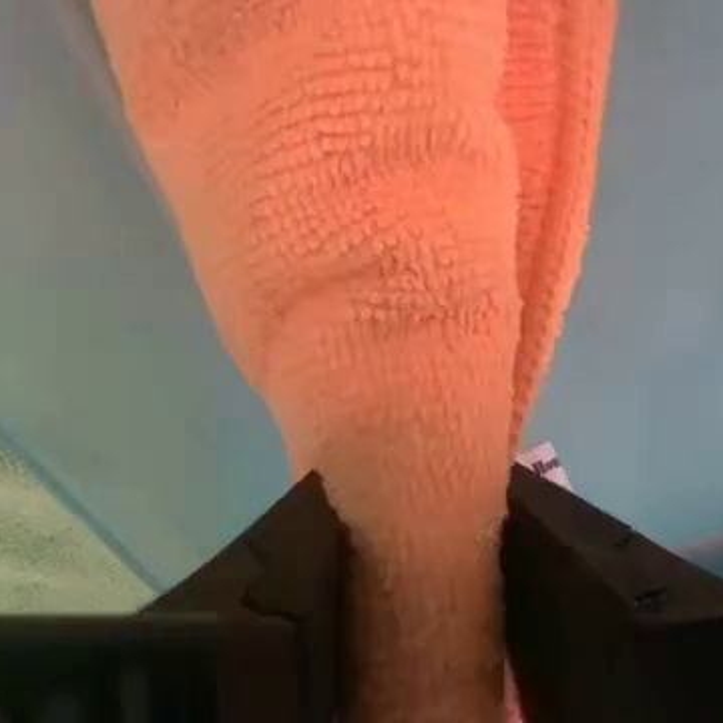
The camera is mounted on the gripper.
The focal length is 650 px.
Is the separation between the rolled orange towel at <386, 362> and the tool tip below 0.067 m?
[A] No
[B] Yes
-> B
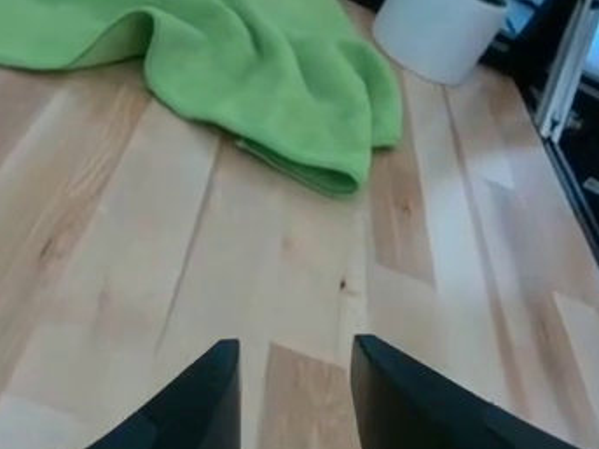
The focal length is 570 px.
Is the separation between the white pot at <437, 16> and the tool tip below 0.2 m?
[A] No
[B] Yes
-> A
